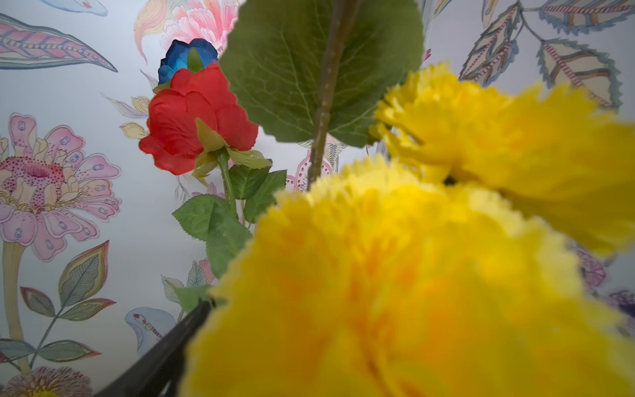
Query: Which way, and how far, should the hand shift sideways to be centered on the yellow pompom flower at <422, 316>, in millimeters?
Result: right by 24
